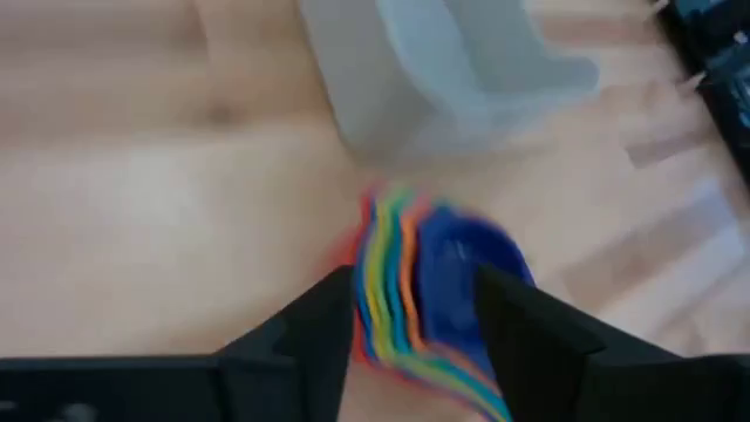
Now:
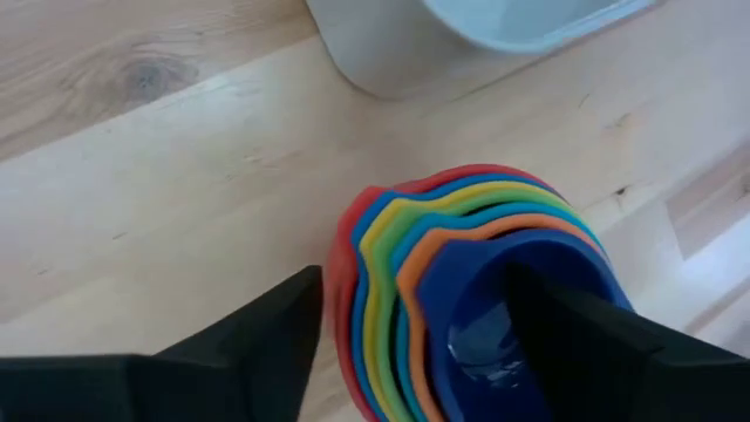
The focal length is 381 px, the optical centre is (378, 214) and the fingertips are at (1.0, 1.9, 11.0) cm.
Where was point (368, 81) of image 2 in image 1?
[363, 144]
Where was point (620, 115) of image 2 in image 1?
[526, 206]
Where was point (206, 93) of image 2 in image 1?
[259, 135]
